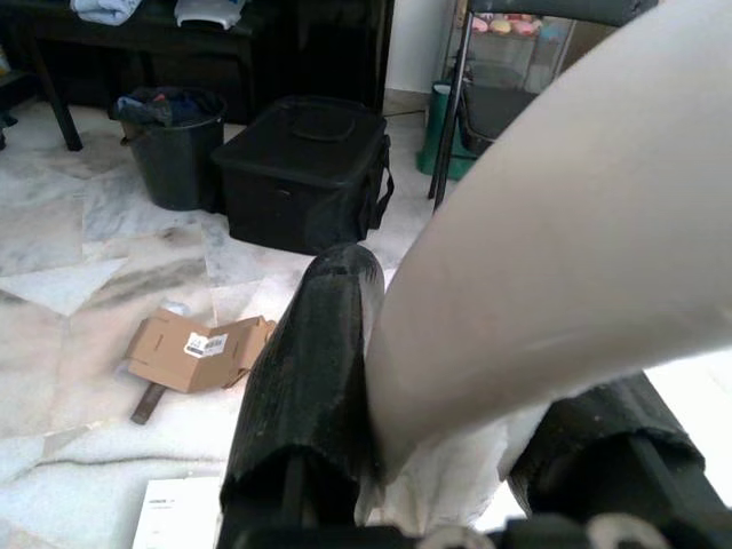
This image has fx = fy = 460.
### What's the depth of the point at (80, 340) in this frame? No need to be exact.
Maybe 37 inches.

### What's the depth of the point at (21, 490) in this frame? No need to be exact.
Maybe 29 inches.

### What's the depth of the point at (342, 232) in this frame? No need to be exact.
Maybe 46 inches.

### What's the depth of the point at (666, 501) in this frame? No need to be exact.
Maybe 3 inches.

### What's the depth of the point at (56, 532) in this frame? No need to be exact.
Maybe 27 inches.

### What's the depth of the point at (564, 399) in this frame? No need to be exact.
Maybe 3 inches.

